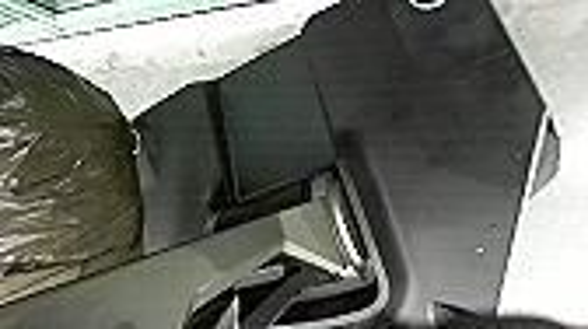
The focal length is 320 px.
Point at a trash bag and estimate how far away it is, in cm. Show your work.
Pixel: (71, 208)
Edges: (71, 75), (71, 260)
Apparent size = 260 − 75 = 185 px
Real size ≈ 19.5 cm
Depth = focal length × real size / apparent size = 320 × 19.5 / 185 = 33.7 cm
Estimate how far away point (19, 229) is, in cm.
29.9
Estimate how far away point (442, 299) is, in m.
0.358
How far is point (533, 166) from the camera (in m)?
0.344
